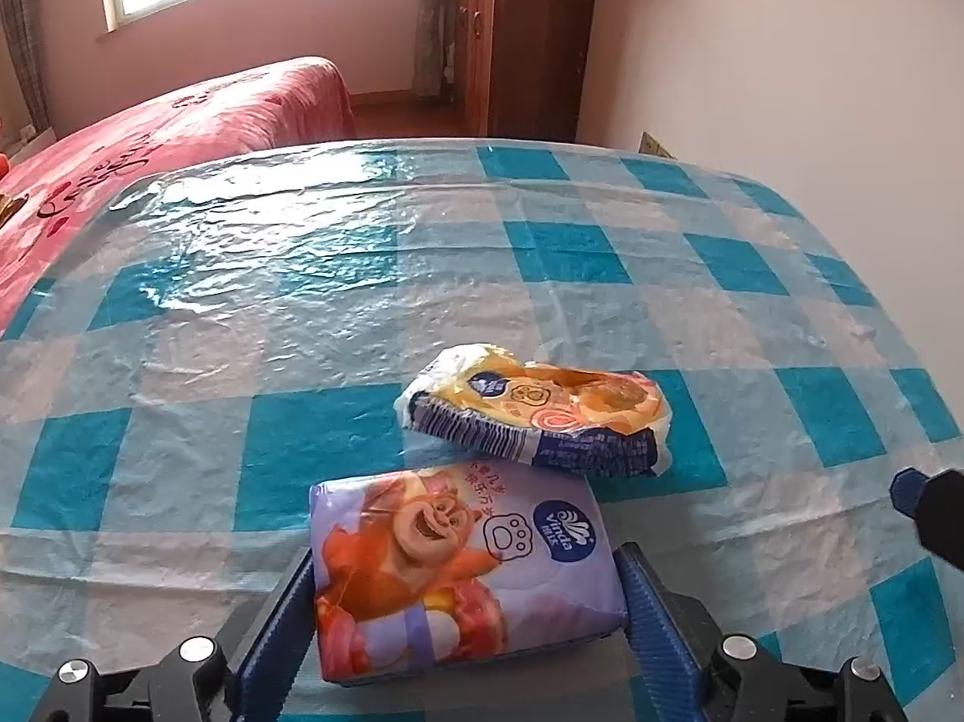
Input: Estimate depth: the crumpled yellow-and-blue snack wrapper near 545,414. Answer in mm. Roughly is fine. Number only.
Output: 126
Input: Between the purple tissue pack near 459,568 and the wooden wardrobe near 515,30, what's closest to the camera?
Output: purple tissue pack
Input: Do you think the pink bed near 113,161 or the blue-and-white checked tablecloth near 336,453 is closer to the camera?
Output: blue-and-white checked tablecloth
